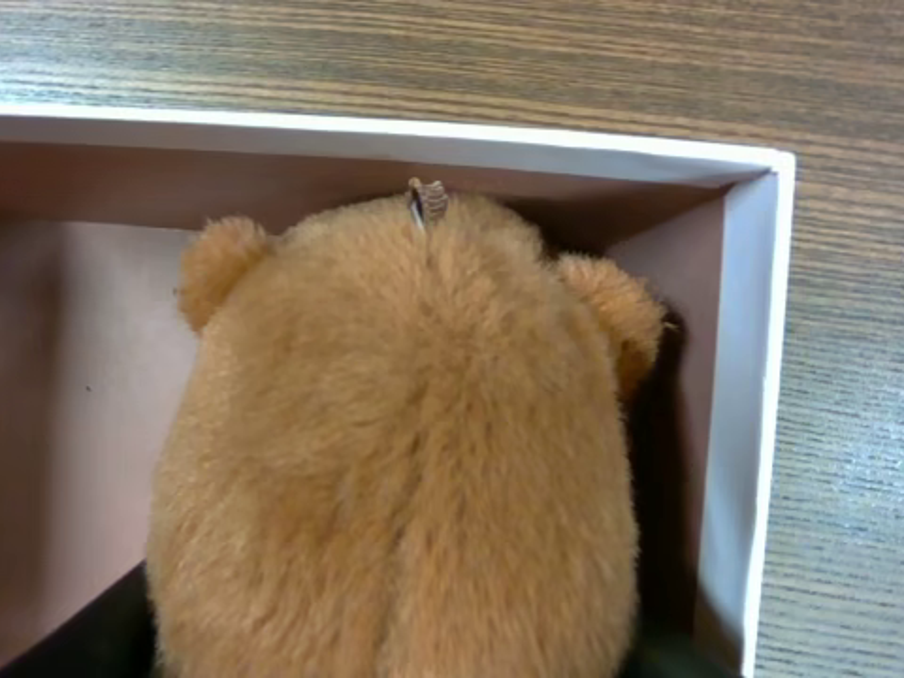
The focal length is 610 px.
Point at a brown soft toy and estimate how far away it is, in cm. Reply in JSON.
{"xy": [394, 535], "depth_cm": 6.4}
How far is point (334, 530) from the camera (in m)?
0.064
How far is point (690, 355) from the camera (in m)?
0.087
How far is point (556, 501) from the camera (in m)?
0.067
